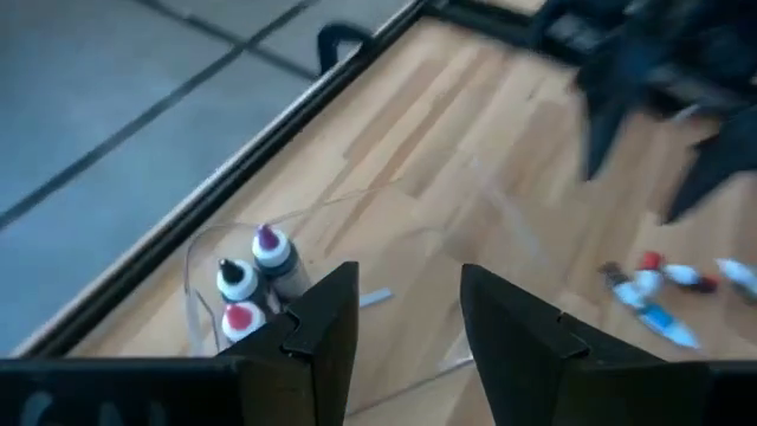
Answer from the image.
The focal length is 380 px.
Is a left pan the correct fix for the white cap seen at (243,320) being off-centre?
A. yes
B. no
A.
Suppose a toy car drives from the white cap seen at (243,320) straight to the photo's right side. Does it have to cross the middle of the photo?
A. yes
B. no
A.
